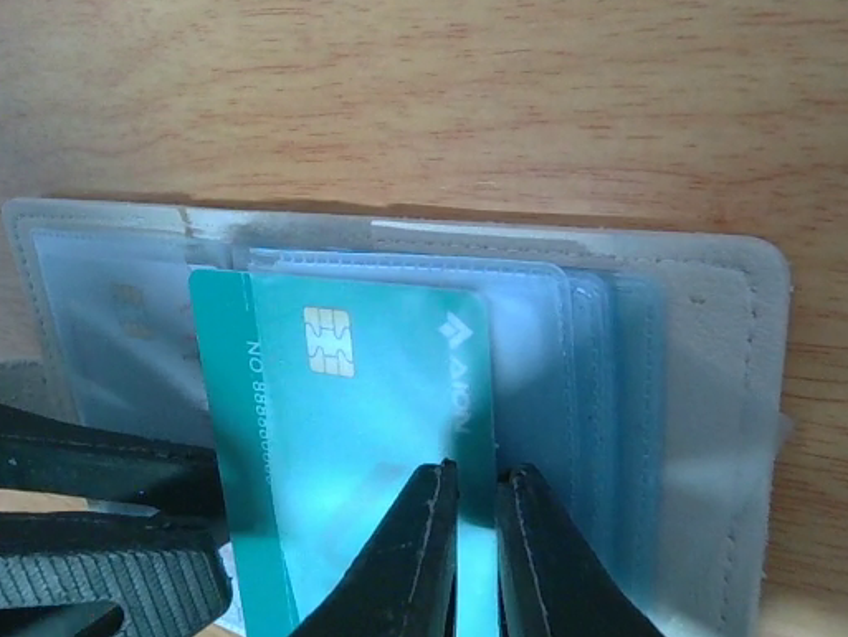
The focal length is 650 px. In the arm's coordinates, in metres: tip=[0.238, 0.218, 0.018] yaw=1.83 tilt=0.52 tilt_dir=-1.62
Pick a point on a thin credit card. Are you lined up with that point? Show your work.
Thin credit card: pixel (343, 384)
Where the gripper would land: (479, 496)
Error right in the image ≈ -0.023 m
Error up in the image ≈ 0.013 m
Image right, in the arm's axes = (cos(yaw), sin(yaw)) = (cos(1.83), sin(1.83)) = (-0.256, 0.967)
Image up, in the arm's axes = (-sin(yaw), cos(yaw)) = (-0.967, -0.256)
Move = error right × image right + error up × image up = -0.023 × (-0.256, 0.967) + 0.013 × (-0.967, -0.256) = (-0.007, -0.026) m
New position = tip + move = (0.238, 0.218) + (-0.007, -0.026) = (0.231, 0.192) m
Distance to move = √((-0.007)² + (-0.026)²) = 0.027 m
Lined up (within 0.02 m)? 0.027 ≥ 0.02, so no
